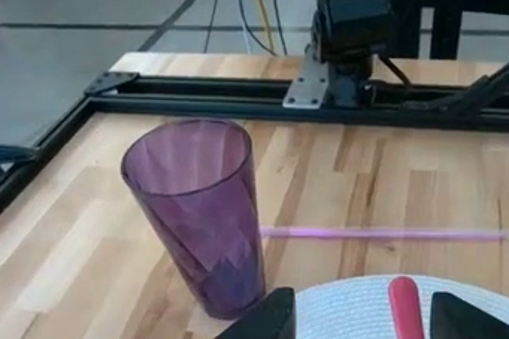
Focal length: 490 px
### How far must the arm move sideways so the gripper is aligned with the pink straw @ (387, 233)?
A: 0.05 m right
B: 0.05 m left
A: 0.05 m right

### how far ahead of the gripper tips is the pink straw @ (387, 233) along its axis
A: 0.35 m
B: 0.18 m
A: 0.35 m

